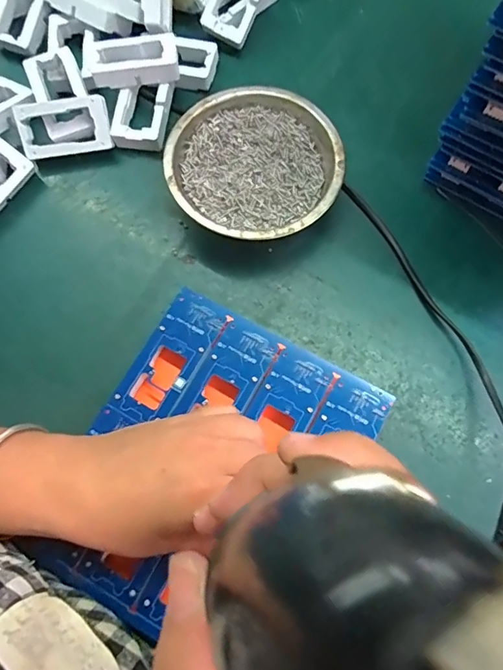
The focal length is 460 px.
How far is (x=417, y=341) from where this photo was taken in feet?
1.09

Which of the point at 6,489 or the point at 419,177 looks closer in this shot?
the point at 6,489

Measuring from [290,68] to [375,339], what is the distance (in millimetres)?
256

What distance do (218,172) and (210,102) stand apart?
54 mm

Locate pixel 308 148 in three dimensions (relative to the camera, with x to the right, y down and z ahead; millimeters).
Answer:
(44, -144, 354)

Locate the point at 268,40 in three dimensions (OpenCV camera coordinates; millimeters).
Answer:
(16, -266, 415)

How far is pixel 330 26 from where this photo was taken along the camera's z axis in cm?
42.2

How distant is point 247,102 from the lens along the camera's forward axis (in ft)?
1.17

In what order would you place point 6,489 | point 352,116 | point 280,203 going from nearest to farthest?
point 6,489, point 280,203, point 352,116

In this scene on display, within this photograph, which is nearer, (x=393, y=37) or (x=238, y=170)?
(x=238, y=170)

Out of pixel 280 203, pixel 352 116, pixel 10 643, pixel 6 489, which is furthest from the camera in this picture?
pixel 352 116

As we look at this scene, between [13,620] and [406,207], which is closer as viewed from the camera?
[13,620]

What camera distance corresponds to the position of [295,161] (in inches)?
13.95

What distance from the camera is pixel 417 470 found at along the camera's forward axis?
0.997 feet

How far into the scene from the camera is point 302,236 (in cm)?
35.9

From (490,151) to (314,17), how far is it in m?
0.22

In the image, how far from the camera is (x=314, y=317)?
1.111 ft

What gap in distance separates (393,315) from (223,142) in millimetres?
184

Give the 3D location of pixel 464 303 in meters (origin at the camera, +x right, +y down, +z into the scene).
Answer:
(0.157, -0.023, 0.340)

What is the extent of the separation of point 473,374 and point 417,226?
12.3cm

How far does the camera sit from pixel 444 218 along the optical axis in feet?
1.19

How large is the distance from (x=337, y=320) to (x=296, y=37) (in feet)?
0.89

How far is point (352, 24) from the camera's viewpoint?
1.389 ft
